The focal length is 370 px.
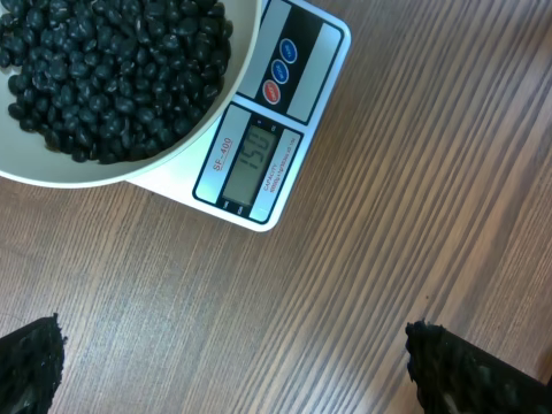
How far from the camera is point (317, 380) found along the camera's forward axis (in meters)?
0.294

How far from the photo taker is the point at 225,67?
0.658 feet

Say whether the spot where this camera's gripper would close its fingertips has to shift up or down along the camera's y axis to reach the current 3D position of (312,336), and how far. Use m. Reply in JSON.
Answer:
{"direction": "down", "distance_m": 0.065}

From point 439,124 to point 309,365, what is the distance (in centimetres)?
20.6

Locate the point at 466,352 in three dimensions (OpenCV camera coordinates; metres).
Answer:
(0.040, 0.031, 0.081)

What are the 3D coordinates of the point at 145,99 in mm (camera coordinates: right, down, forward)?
(-71, -58, 197)

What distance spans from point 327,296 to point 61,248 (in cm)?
19.9

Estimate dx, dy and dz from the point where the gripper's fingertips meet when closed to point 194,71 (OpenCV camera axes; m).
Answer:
(-0.035, -0.108, 0.106)

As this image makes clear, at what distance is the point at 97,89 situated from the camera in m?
0.195

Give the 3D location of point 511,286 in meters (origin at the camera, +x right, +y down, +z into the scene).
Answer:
(0.184, 0.063, 0.308)

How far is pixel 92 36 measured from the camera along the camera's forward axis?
196mm

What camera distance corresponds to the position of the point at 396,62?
0.275m

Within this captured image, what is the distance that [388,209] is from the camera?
0.940ft

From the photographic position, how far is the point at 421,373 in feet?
0.324

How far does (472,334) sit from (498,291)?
0.130 feet

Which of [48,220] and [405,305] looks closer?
[48,220]

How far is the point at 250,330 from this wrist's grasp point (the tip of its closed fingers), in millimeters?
197

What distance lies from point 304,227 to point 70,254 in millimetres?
171

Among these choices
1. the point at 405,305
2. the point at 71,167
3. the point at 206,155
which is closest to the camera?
the point at 71,167

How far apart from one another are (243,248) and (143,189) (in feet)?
0.276

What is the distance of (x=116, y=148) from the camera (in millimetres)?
196

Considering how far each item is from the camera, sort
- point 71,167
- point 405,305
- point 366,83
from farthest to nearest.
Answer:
1. point 405,305
2. point 366,83
3. point 71,167

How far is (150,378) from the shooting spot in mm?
275

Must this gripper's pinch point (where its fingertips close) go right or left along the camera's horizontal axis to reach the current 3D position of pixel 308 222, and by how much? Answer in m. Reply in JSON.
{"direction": "right", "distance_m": 0.033}

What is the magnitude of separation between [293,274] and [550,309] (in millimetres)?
211

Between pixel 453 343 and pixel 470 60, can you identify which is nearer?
pixel 453 343
